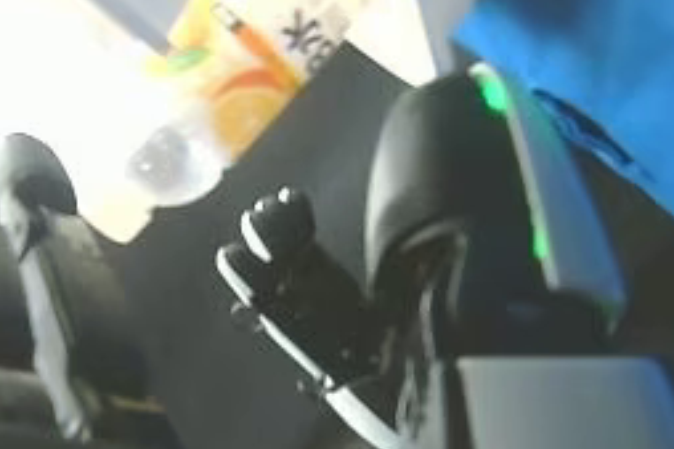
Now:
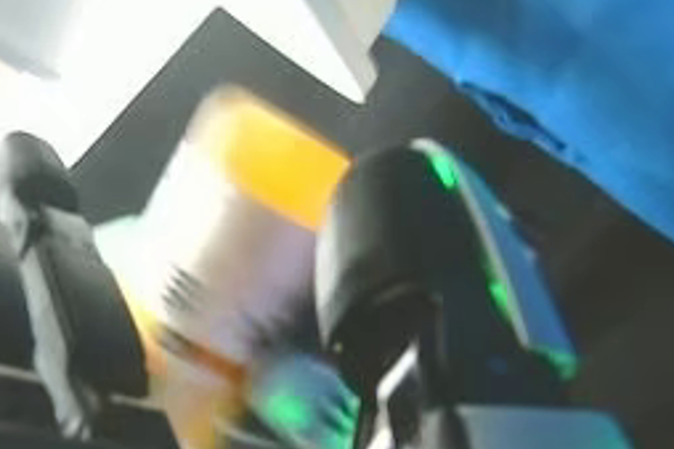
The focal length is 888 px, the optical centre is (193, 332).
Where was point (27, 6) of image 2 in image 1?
out of view
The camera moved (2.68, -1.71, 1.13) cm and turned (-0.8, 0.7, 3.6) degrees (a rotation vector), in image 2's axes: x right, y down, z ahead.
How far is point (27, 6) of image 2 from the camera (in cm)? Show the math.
Match in image 1: out of view, so can't triangulate
Depth ≈ 26.5 cm
